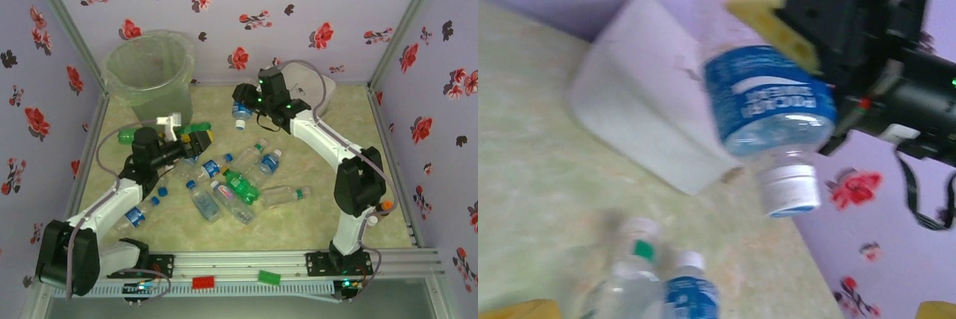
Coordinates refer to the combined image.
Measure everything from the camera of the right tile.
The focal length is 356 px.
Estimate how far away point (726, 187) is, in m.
0.619
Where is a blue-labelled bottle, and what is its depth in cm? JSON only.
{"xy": [771, 100], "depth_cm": 17.2}
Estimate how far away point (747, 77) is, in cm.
17.6
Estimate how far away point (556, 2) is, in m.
0.485
